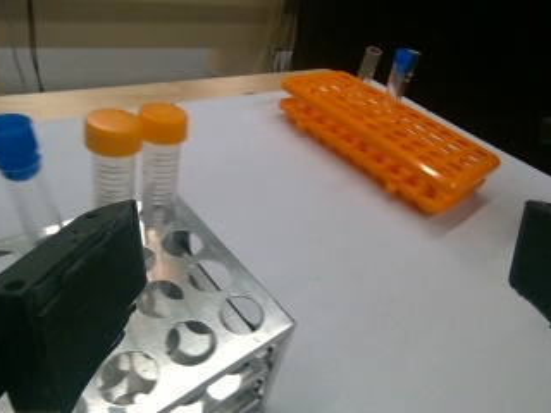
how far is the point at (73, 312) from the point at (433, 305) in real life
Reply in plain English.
The Euclidean distance from the point at (433, 305) to the point at (73, 312) measures 27.3 cm.
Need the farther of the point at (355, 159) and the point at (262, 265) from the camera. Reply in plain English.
From the camera's viewpoint, the farther of the point at (355, 159) and the point at (262, 265) is the point at (355, 159).
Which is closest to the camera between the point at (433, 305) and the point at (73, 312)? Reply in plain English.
Looking at the point at (433, 305) and the point at (73, 312), the camera sits closer to the point at (73, 312).
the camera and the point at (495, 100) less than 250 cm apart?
Yep.
